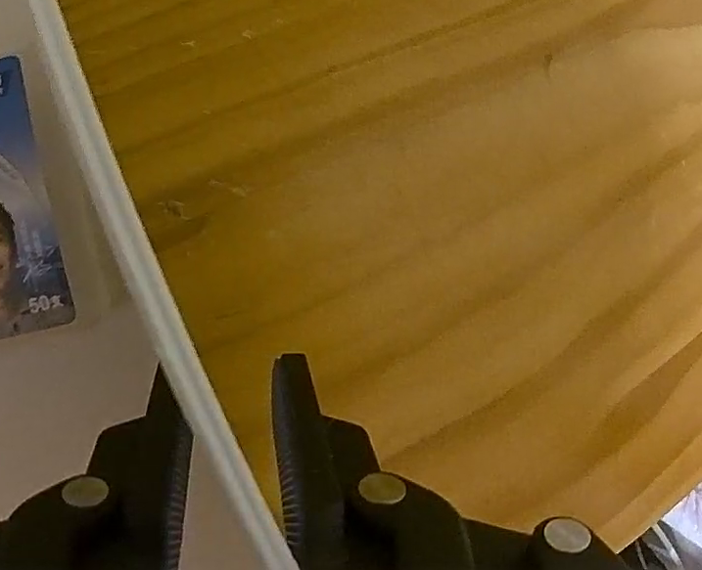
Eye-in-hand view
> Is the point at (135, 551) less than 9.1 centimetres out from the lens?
yep
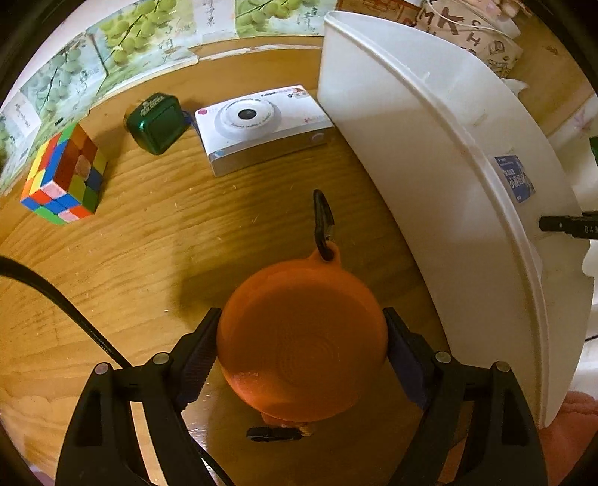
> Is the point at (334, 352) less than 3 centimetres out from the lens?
nope
